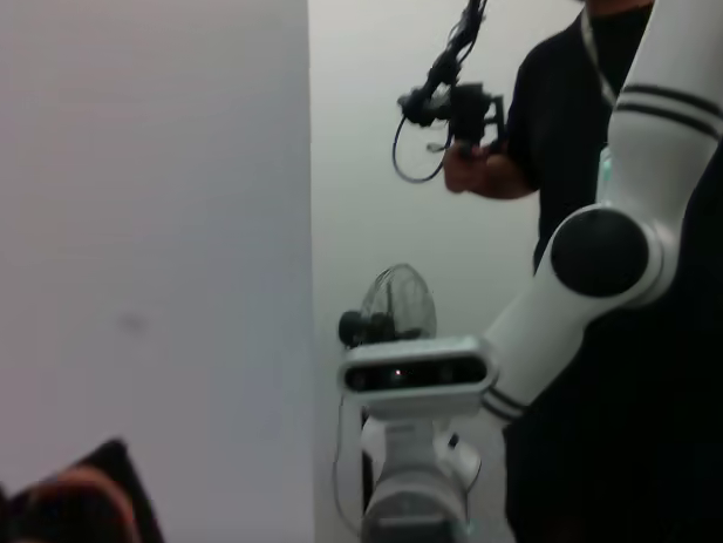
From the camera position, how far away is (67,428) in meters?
0.80

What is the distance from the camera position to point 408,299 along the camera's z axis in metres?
2.67

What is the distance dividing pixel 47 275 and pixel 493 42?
2.21 m

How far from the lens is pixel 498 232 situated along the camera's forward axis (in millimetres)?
2702

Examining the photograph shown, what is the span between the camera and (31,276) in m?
0.82

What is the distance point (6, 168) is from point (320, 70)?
6.697ft

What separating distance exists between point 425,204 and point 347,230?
314 mm

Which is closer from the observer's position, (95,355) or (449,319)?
(95,355)

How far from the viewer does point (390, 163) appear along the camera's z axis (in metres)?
2.73

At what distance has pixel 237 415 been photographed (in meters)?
0.81

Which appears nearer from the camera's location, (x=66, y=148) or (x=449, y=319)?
(x=66, y=148)

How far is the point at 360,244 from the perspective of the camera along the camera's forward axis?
2688mm

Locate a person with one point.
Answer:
[568, 133]

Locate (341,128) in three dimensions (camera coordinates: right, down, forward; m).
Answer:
(-0.076, -0.547, 2.730)

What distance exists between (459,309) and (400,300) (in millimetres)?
225

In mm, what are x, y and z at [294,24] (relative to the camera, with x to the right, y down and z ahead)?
(-80, -295, 858)

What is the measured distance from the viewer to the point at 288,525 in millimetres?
800
